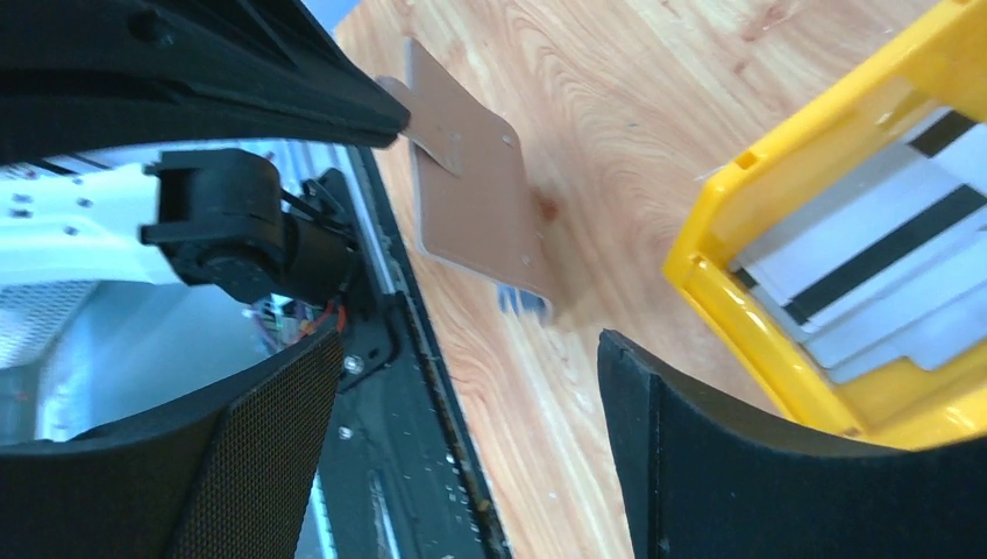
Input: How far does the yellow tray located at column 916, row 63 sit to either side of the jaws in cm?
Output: 17 centimeters right
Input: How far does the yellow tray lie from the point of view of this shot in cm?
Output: 19 centimeters
